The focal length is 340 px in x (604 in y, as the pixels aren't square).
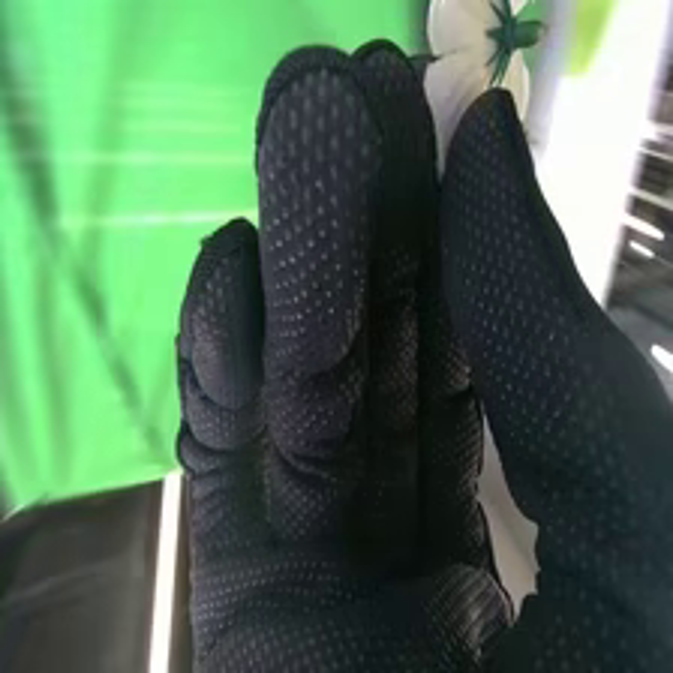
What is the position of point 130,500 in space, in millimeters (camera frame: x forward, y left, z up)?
(2123, 1318, -589)

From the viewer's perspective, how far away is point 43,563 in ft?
6.599

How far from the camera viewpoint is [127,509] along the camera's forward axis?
6.882 ft

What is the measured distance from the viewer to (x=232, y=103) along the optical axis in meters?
1.019

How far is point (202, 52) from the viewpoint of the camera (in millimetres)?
965

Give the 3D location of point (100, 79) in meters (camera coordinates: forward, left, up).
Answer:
(0.930, 0.661, 0.396)

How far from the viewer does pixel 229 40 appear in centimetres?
97.4

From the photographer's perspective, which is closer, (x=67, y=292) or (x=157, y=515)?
(x=67, y=292)

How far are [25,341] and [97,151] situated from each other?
427 millimetres

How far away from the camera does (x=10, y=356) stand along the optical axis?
3.453 feet

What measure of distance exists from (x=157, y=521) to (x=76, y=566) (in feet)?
1.549

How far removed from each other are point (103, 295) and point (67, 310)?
108mm

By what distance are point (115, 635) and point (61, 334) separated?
1154 millimetres

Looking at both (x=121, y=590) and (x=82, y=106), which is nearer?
(x=82, y=106)

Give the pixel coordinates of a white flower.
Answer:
(458, 67)

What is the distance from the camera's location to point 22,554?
2058 mm

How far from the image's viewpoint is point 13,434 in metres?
1.114
